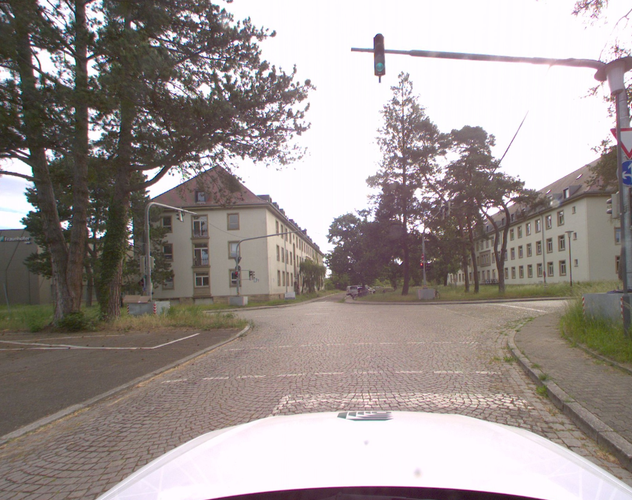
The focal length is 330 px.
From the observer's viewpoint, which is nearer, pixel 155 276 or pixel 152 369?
pixel 152 369

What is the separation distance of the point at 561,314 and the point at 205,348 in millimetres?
9461

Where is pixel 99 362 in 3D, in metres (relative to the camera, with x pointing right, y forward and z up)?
(-4.80, 7.93, -2.54)

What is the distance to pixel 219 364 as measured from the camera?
724 centimetres

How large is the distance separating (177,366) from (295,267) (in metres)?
52.1

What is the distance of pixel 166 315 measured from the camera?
17110mm

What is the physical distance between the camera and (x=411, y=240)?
3262 cm

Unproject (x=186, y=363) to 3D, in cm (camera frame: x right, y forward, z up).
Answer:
(-294, 787, -261)

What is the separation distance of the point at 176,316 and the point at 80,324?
3.50 metres

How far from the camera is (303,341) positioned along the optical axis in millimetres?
9368

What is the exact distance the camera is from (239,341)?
423 inches

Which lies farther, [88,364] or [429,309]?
[429,309]

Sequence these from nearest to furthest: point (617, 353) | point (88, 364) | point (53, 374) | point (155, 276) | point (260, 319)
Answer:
point (617, 353), point (53, 374), point (88, 364), point (260, 319), point (155, 276)

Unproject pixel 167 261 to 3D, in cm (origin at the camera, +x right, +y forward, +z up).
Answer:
(-1804, 4371, -164)

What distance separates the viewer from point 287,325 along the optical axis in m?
13.8

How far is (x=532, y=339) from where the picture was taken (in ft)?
24.7

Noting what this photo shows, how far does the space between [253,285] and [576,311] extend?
37431mm

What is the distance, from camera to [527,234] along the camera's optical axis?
171 ft

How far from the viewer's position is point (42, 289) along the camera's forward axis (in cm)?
4599

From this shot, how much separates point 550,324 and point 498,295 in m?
18.1

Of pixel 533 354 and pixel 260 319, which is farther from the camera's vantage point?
pixel 260 319

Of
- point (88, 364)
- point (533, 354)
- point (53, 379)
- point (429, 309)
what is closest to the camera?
point (533, 354)

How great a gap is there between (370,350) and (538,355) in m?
3.50
